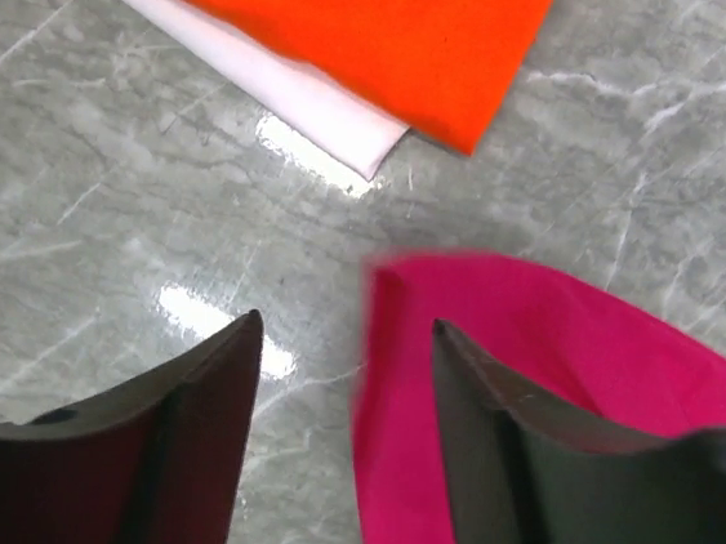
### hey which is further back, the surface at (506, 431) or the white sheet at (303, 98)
The white sheet at (303, 98)

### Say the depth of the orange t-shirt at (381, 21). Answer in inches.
Around 8 inches

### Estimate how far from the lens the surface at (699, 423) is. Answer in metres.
Around 0.25 metres

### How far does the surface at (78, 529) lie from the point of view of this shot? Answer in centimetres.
Around 6 centimetres

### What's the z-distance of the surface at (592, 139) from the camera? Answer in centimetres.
Around 25 centimetres

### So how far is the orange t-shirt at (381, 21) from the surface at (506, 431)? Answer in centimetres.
Around 17 centimetres

